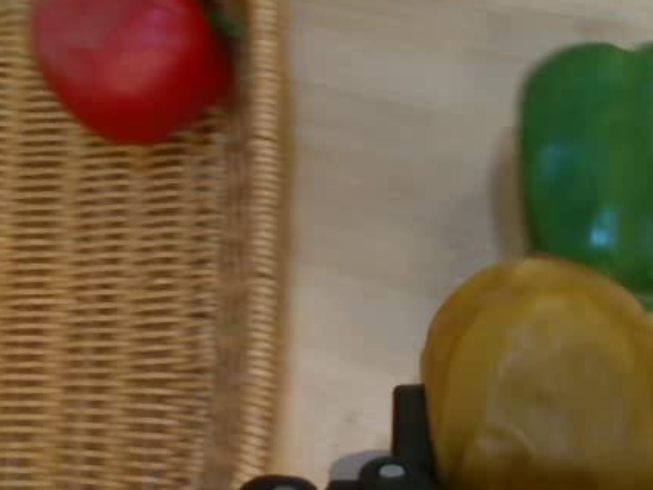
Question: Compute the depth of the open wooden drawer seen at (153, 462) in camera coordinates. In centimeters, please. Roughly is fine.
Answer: Not found

Question: How far is the spot at (569, 231) from me, looking through this camera (centimeters)? Roughly is fine.
Answer: 27

Question: Find the yellow pepper. Give the pixel, then the depth in centimeters.
Answer: (555, 421), 15 cm

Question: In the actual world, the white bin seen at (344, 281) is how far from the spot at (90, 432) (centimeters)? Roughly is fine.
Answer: Not found

